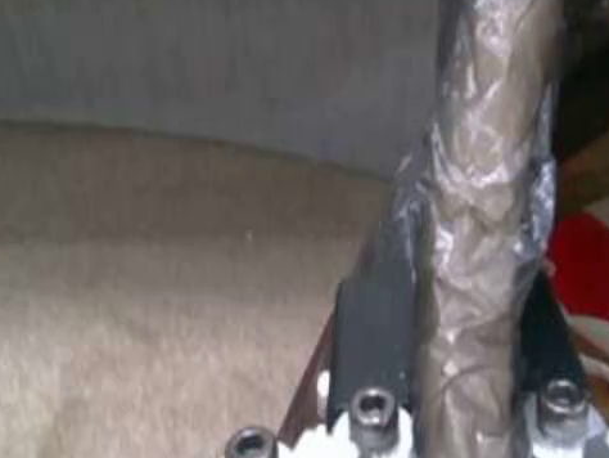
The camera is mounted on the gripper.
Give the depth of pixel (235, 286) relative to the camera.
It's 58.2 centimeters away.
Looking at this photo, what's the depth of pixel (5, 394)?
Maybe 52.7 centimeters.
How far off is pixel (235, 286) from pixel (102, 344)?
approx 11.8 centimeters
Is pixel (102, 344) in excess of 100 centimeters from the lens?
no
